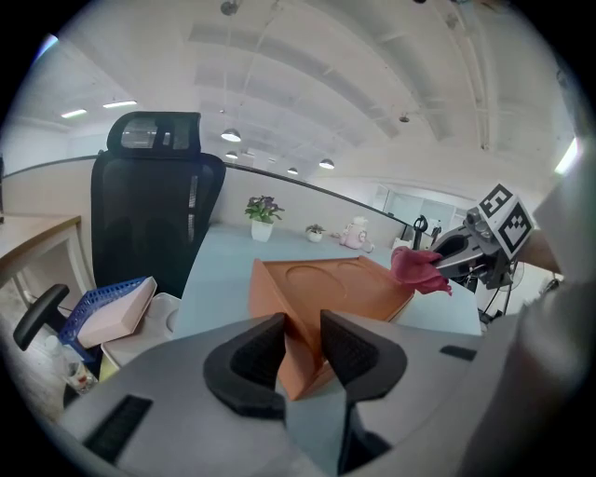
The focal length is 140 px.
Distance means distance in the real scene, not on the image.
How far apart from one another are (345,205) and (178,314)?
87.1 centimetres

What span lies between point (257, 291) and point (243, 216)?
0.505m

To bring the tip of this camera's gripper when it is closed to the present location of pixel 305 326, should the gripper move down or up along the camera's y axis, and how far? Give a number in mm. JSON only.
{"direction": "down", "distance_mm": 19}

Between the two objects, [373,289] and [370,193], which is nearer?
[373,289]

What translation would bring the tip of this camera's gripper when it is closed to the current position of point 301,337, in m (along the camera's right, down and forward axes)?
(-0.006, 0.027, -0.008)

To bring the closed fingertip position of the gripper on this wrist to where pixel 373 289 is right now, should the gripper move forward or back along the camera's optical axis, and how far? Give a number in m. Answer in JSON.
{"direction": "forward", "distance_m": 0.076}

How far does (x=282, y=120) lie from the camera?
11.202ft

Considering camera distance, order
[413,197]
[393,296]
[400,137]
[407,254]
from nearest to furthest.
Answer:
[393,296], [407,254], [400,137], [413,197]

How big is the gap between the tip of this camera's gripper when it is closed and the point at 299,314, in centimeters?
1.9

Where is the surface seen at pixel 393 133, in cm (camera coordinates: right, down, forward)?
(261.3, -296.5, 290.3)

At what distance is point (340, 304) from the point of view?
0.145 m

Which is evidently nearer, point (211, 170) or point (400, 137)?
point (211, 170)

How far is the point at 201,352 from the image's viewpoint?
0.147 ft

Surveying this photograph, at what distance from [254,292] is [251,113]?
4969 mm

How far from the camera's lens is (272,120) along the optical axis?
3433 millimetres

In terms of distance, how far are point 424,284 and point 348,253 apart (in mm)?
397

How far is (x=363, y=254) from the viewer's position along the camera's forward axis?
24.91 inches

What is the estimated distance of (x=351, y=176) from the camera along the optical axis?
4291 mm

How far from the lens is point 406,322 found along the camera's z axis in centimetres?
22.9

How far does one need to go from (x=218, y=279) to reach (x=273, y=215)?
28.7 centimetres

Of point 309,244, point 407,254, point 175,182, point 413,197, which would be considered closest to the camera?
point 407,254

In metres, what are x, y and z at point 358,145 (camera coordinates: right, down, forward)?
(1.947, -3.086, 3.873)

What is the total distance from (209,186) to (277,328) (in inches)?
18.55

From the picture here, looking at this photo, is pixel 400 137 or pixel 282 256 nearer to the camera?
pixel 282 256

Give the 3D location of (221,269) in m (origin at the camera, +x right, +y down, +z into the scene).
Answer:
(-0.162, 0.061, 0.267)

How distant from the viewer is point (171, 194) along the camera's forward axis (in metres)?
0.341

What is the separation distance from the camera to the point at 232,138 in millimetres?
2884
